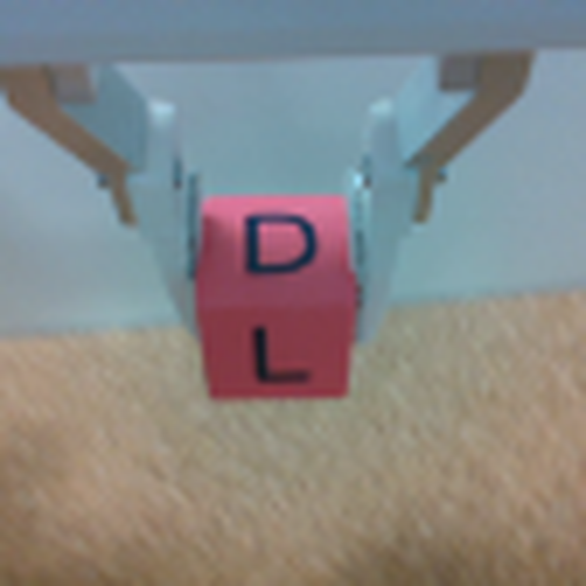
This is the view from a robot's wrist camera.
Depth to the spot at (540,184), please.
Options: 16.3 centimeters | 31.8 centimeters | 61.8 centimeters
31.8 centimeters
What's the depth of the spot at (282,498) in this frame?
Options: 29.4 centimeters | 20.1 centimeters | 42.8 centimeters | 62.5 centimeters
29.4 centimeters
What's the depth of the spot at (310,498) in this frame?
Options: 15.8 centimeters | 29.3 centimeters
29.3 centimeters
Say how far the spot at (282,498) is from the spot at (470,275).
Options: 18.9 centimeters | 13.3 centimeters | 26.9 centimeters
13.3 centimeters
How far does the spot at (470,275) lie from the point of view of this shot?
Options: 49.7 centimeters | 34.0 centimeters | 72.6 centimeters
34.0 centimeters
